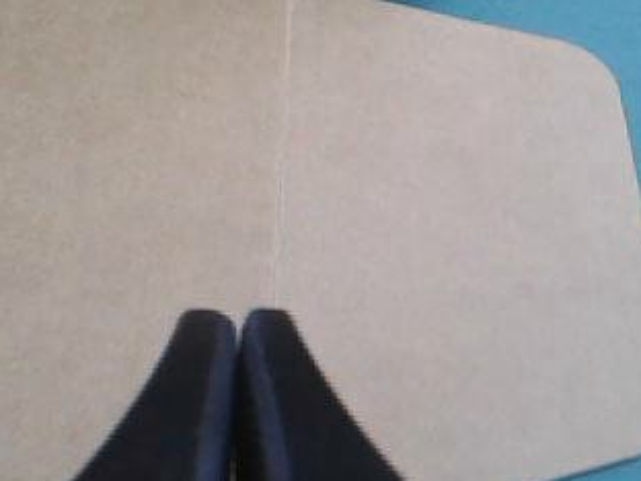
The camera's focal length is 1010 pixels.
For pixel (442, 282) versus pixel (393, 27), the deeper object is pixel (393, 27).
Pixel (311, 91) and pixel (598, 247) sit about 9.2 centimetres from each other.
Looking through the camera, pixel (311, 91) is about 30.6 centimetres away.
